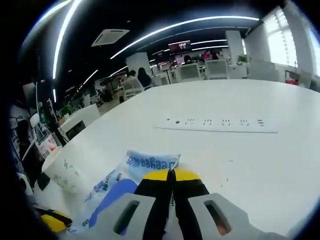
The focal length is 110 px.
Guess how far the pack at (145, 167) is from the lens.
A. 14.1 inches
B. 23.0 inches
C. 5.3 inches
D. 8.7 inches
C
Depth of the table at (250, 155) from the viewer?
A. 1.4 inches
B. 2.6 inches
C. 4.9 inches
C
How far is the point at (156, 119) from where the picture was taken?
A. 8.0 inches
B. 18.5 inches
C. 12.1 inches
C
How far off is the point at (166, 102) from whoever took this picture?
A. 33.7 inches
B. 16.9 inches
B
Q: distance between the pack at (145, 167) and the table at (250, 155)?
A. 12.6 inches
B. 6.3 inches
B
